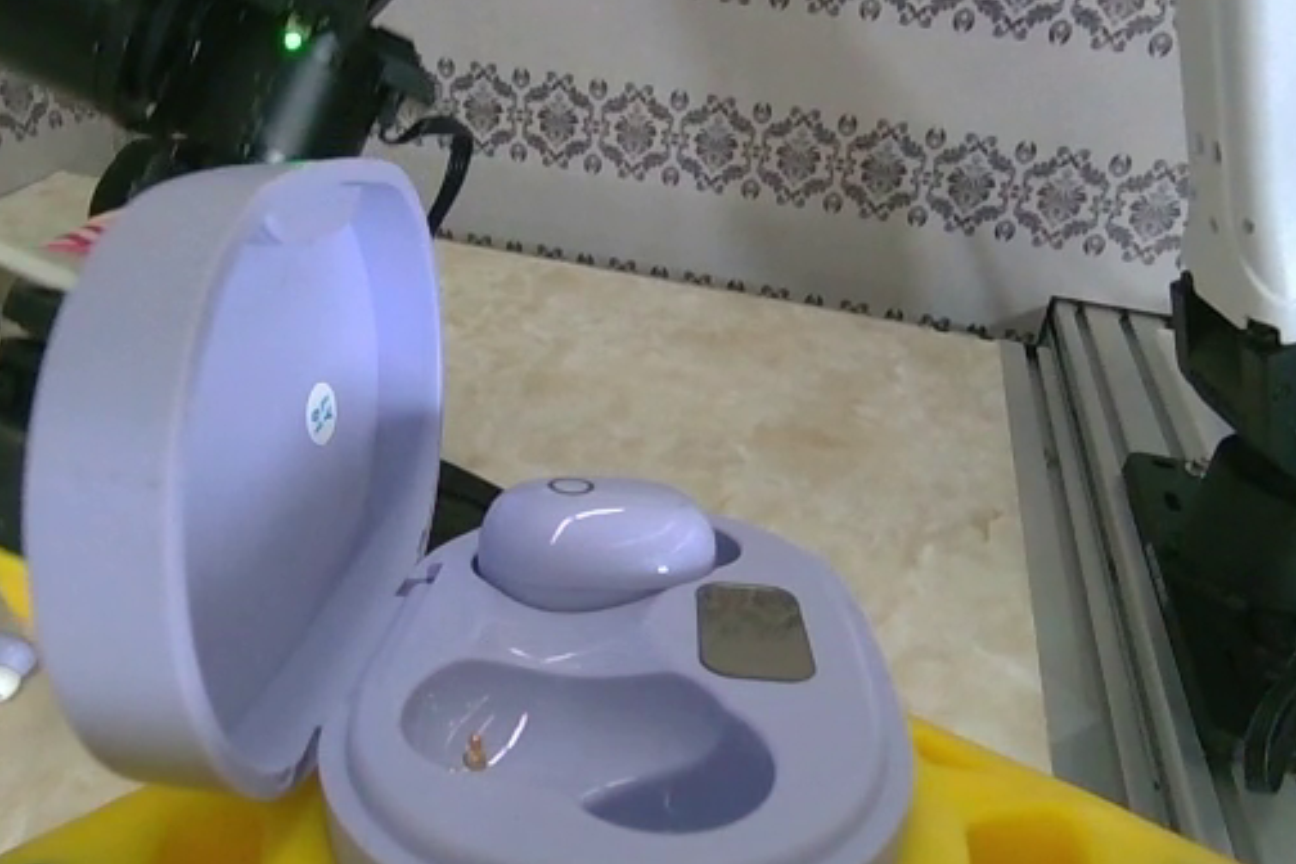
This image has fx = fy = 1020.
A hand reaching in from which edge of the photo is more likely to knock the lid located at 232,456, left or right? Left
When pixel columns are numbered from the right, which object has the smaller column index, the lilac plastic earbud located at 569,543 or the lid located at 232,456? The lilac plastic earbud
